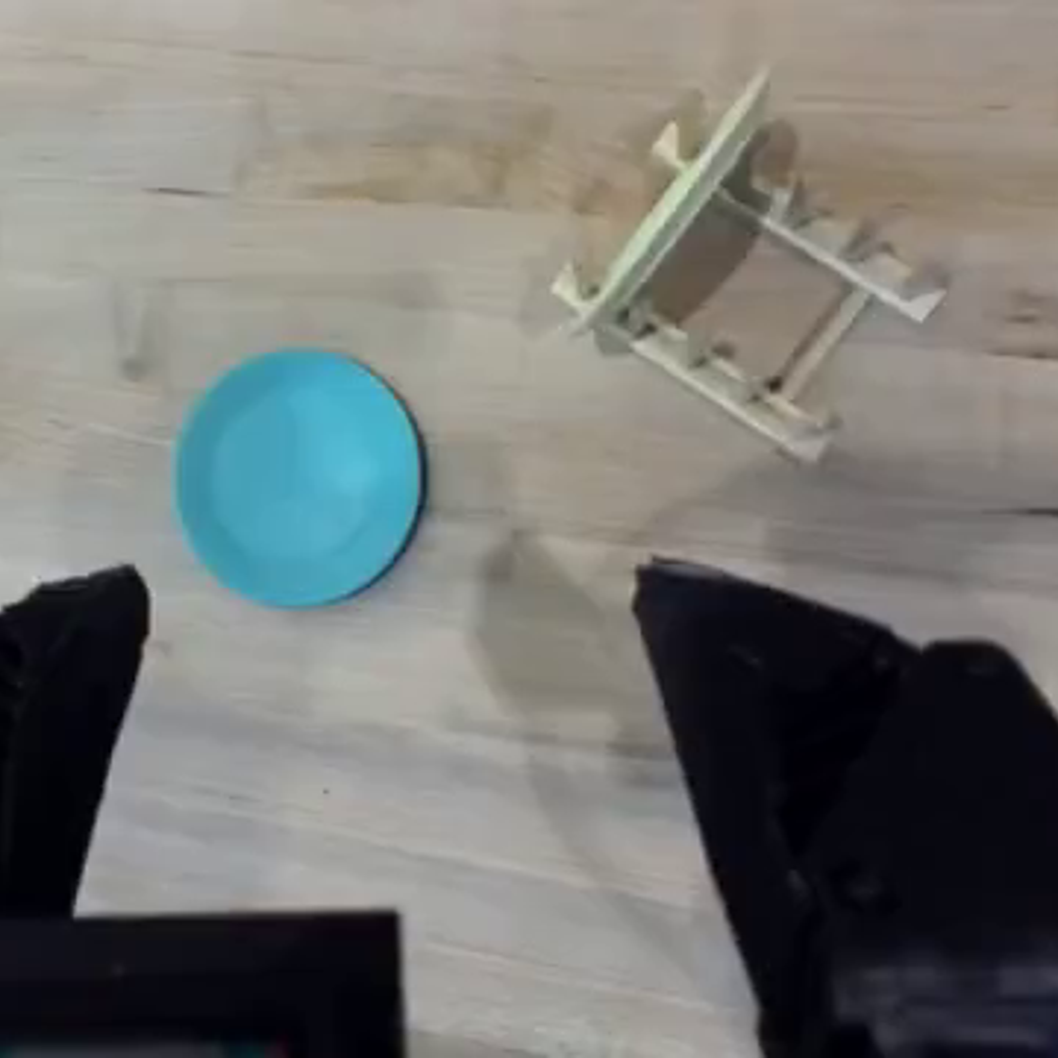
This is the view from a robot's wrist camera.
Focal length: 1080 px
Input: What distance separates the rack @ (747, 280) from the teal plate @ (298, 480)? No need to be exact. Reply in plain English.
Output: About 21 centimetres apart.
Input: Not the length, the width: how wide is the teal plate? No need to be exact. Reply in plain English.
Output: roughly 12 centimetres
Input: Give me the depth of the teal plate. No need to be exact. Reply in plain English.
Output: Somewhere near 48 centimetres.
